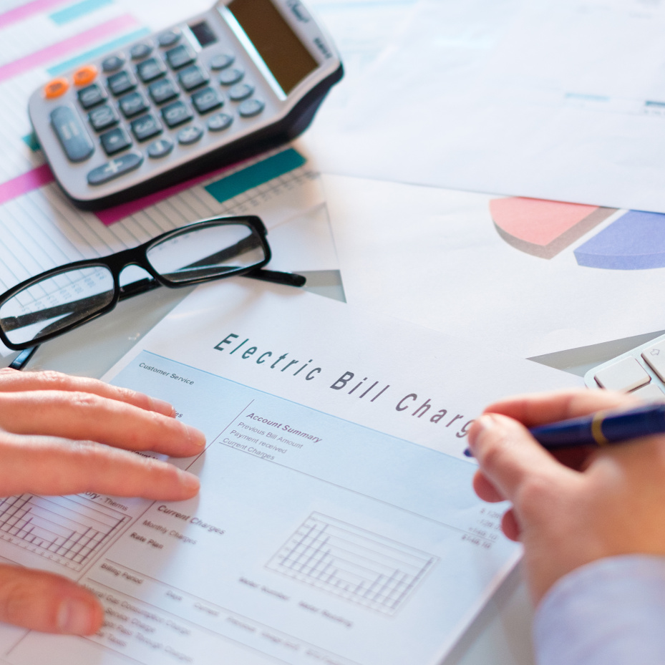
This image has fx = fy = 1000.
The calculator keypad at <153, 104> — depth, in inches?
17.7 in.
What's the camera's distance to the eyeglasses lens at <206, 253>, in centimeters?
41.8 cm.
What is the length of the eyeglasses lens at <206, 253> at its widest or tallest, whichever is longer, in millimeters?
47 mm.
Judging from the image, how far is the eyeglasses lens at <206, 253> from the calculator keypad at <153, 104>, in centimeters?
8.2 cm.
